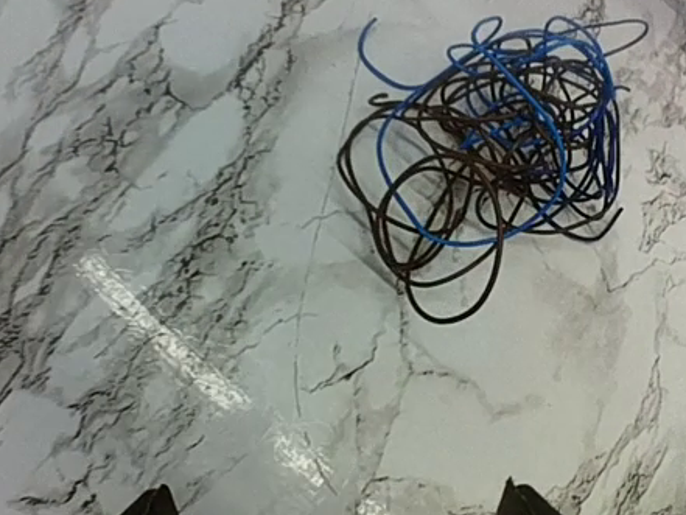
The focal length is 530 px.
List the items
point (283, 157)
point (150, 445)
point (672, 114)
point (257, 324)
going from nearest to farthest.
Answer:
point (150, 445) → point (257, 324) → point (283, 157) → point (672, 114)

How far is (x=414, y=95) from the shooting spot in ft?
0.71

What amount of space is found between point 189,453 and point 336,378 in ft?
0.19

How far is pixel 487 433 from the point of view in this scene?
183 mm

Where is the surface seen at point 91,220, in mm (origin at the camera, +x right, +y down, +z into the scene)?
(-95, -14, 182)

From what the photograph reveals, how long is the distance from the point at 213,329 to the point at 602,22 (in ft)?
0.93

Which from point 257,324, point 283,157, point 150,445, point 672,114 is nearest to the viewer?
point 150,445

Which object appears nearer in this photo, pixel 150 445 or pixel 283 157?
pixel 150 445

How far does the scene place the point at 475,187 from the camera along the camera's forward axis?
0.703 feet

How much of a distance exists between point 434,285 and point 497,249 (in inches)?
1.16

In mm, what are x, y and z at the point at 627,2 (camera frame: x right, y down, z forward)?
(193, -170, 289)

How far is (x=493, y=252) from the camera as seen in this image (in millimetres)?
206

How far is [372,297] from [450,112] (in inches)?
3.45

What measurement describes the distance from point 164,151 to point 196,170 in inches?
0.63

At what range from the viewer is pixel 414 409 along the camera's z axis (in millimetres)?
181

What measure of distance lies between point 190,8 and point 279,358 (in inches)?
6.54

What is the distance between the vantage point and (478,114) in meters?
0.22

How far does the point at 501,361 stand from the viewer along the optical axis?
193 mm

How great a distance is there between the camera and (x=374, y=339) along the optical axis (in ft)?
0.61

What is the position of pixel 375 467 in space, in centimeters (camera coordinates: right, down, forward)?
(1.1, 7.3, 17.2)

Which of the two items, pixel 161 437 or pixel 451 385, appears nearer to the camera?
pixel 161 437

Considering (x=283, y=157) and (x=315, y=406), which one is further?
(x=283, y=157)

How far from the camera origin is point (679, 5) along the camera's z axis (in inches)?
12.03
